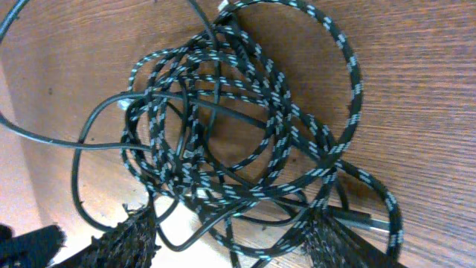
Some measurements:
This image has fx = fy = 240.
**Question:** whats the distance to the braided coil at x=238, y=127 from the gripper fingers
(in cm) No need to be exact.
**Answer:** Something like 8 cm.

